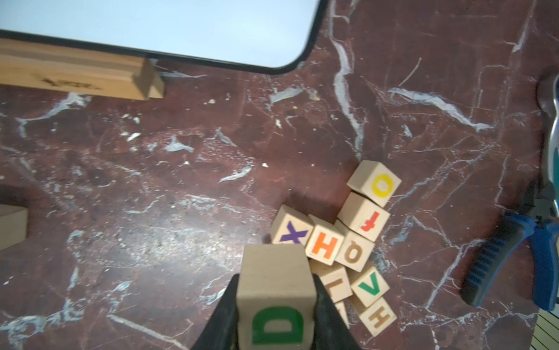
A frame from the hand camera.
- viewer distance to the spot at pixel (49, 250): 7.3 inches
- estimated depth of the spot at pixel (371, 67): 7.8 inches
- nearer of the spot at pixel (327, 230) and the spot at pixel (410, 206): The spot at pixel (327, 230)
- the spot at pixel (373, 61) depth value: 7.8 inches
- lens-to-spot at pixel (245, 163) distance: 7.7 inches
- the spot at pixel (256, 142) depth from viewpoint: 7.6 inches
